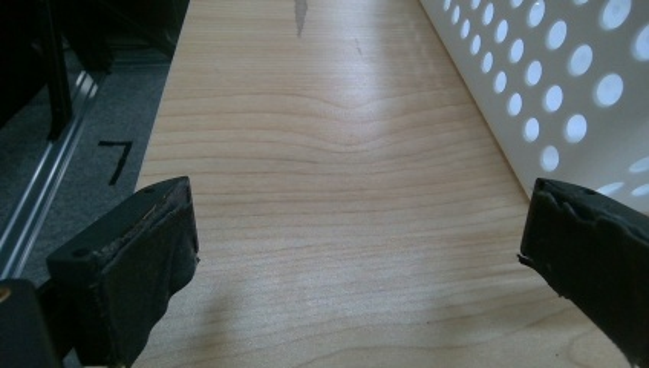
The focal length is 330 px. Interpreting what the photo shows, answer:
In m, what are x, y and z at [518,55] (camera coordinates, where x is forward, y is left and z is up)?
(0.134, -0.079, 0.052)

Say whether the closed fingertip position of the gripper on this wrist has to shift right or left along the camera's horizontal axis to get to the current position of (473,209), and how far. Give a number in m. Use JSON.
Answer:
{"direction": "right", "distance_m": 0.050}

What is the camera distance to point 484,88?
161mm

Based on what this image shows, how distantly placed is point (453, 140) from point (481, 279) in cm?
6.7

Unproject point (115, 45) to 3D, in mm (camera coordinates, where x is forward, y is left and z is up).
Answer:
(1196, 759, 504)

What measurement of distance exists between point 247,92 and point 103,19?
1.293m

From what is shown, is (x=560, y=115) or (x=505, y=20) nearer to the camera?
(x=560, y=115)

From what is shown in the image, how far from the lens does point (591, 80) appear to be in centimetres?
10.1

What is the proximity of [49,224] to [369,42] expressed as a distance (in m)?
0.945

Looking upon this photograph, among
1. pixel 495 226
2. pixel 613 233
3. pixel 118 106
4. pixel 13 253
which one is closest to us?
pixel 613 233

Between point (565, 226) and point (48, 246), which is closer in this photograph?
point (565, 226)

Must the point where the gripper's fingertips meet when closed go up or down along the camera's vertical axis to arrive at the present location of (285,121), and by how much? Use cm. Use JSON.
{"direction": "up", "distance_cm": 3.7}

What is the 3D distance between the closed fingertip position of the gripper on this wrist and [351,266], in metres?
0.021

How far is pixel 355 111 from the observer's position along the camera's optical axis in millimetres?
163

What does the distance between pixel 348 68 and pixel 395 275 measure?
0.119 m

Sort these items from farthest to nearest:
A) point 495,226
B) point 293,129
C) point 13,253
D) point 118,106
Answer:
point 118,106, point 13,253, point 293,129, point 495,226

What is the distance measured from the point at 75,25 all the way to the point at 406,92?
1255 mm

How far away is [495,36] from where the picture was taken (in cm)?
14.8

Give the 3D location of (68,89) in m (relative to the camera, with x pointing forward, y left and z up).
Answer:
(0.979, 0.763, 0.281)

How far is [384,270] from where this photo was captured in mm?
115

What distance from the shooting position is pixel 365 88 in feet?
0.572

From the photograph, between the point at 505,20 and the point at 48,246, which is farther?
the point at 48,246

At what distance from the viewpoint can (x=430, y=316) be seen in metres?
0.106

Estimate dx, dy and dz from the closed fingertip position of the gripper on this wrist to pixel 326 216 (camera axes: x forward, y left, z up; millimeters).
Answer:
(13, 9, -5)

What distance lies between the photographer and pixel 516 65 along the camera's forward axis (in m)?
0.135

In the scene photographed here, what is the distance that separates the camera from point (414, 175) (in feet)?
0.463
